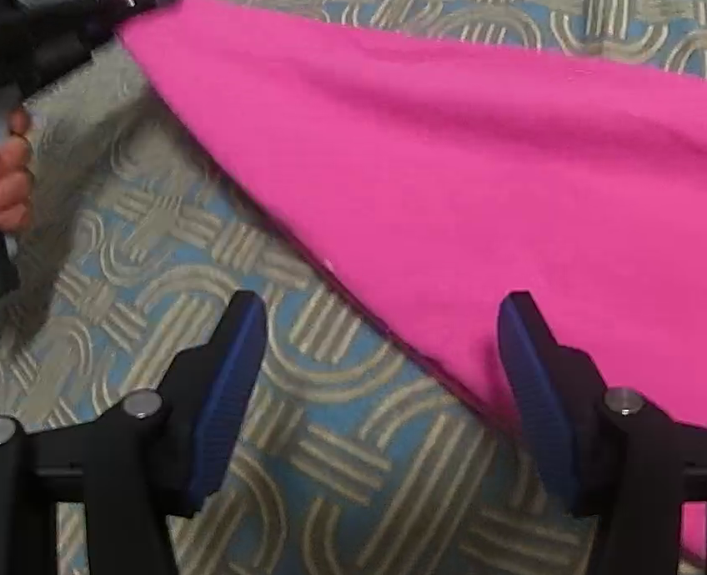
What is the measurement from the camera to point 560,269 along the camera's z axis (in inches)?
6.24

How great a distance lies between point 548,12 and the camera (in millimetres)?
217

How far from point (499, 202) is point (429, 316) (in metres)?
0.049

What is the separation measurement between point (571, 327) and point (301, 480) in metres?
0.102

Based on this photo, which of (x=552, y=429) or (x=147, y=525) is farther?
(x=552, y=429)

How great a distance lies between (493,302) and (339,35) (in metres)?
0.157

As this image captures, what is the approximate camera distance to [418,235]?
0.602 feet

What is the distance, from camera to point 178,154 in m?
0.279

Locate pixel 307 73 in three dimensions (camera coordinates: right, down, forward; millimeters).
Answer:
(-23, -99, 224)

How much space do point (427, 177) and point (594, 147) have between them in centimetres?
6.5

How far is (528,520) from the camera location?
0.135 m

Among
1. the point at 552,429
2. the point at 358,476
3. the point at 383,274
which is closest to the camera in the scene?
the point at 552,429

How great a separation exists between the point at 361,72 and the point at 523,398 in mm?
163

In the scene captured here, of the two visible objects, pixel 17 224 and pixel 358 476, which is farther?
pixel 17 224

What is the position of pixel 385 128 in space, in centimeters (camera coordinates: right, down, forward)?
(1.3, -6.6, 20.6)

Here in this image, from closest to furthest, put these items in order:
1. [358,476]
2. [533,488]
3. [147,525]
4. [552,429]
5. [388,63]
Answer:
[147,525] < [552,429] < [533,488] < [358,476] < [388,63]

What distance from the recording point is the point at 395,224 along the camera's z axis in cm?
18.9

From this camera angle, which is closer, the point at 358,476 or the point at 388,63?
the point at 358,476

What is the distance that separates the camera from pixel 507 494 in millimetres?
141

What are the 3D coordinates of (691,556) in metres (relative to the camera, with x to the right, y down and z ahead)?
(0.092, 0.084, 0.109)

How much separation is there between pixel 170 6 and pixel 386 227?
0.210 m

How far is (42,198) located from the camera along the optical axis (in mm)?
330

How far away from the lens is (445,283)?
0.172m
